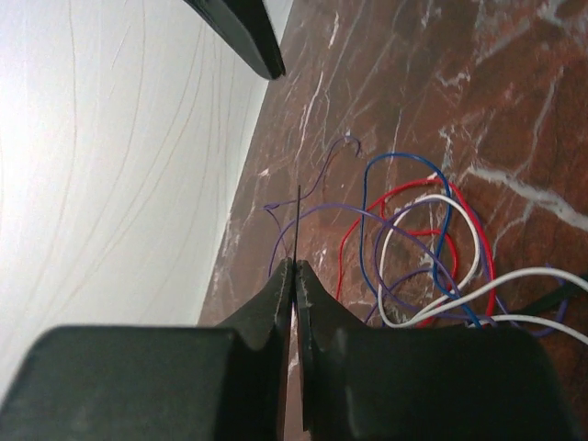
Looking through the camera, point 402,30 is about 28.4 centimeters away.
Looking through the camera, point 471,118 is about 19.3 centimeters away.
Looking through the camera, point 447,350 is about 3.3 centimeters away.
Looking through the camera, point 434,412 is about 2.9 centimeters away.
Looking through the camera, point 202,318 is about 63.5 centimeters away.
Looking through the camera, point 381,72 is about 29.6 centimeters away.
